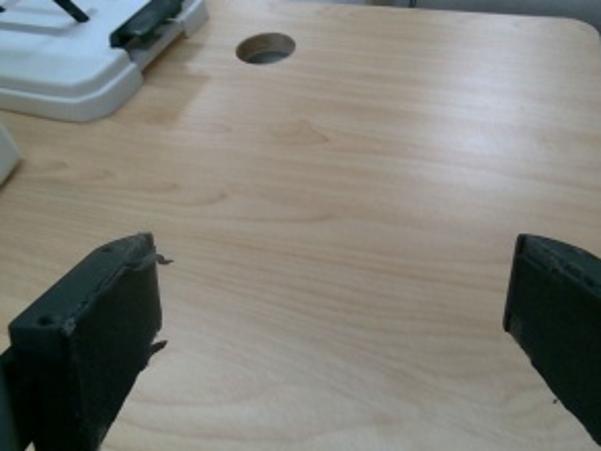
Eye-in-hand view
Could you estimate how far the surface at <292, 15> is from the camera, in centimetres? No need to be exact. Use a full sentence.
The z-distance from the camera to the surface at <292, 15> is 40 centimetres.
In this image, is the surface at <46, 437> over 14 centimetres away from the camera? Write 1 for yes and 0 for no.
0
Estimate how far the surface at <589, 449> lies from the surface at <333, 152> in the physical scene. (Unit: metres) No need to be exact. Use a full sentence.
Measured in 3D, the distance from the surface at <333, 152> to the surface at <589, 449> is 0.20 metres.
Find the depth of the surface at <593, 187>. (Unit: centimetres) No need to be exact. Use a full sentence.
The distance between the lens and the surface at <593, 187> is 25 centimetres.
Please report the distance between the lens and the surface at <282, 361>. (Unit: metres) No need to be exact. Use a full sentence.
The range from the camera to the surface at <282, 361> is 0.20 metres.
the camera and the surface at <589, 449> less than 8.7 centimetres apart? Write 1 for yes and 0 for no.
0
